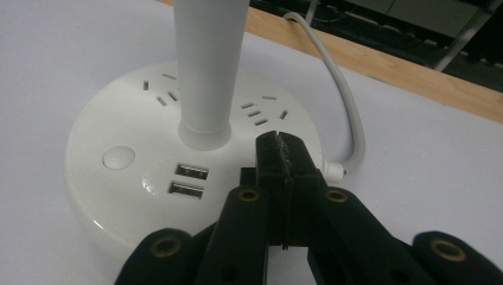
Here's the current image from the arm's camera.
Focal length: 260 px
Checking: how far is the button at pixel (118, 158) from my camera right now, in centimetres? Roughly 10.4 cm
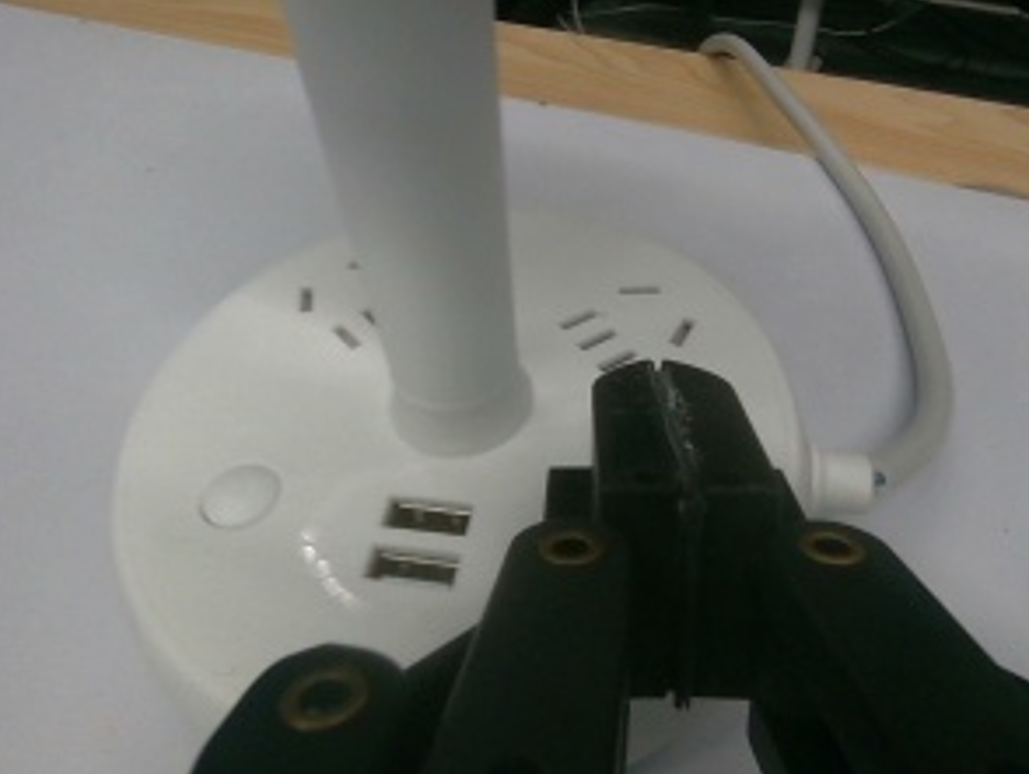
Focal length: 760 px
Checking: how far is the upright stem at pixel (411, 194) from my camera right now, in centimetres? Roughly 8.9 cm
